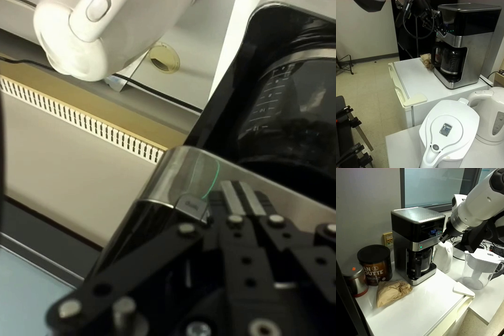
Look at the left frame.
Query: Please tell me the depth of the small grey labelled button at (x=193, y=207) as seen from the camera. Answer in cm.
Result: 18.7 centimetres
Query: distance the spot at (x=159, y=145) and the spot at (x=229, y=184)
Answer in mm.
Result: 491 millimetres
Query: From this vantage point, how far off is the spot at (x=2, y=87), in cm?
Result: 73.8 centimetres
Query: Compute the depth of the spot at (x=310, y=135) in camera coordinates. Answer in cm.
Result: 25.6 centimetres
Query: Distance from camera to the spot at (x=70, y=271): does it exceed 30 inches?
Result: no
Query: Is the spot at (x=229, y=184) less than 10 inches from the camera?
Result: yes
